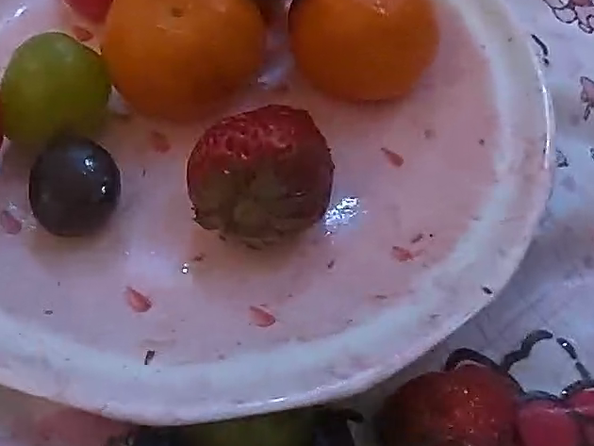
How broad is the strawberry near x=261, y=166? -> Looks like 34 millimeters.
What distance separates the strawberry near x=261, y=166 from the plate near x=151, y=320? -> It's about 43 millimeters.
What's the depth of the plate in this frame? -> I'd estimate 133 millimeters.
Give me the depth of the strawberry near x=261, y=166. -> Estimated at 126 millimeters.
